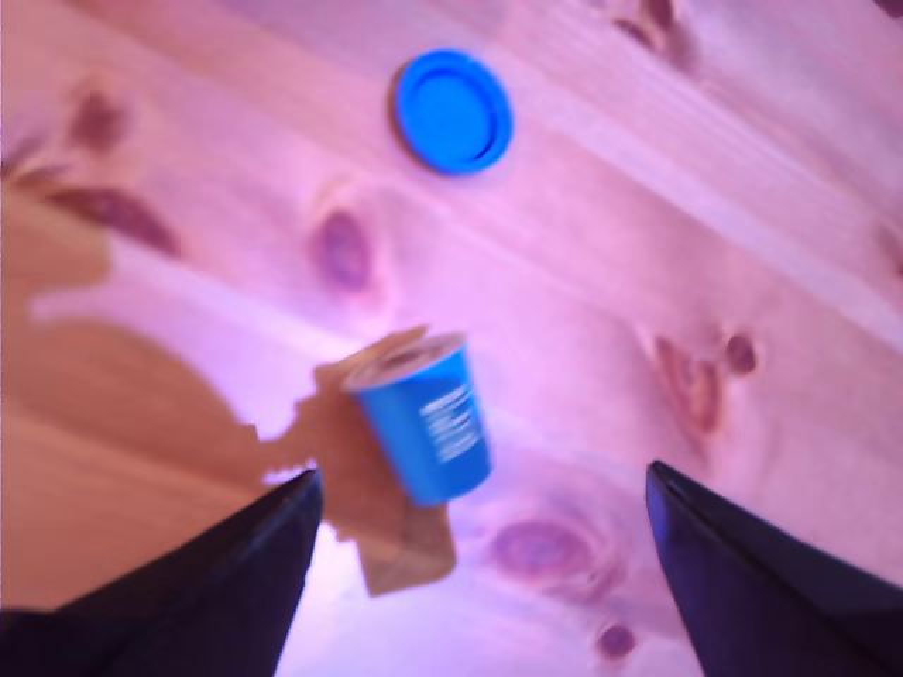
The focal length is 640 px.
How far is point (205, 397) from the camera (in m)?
0.16
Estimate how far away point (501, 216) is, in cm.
20.1
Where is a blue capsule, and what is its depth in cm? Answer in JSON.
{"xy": [425, 418], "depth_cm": 15.5}
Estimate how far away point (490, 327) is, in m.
0.20
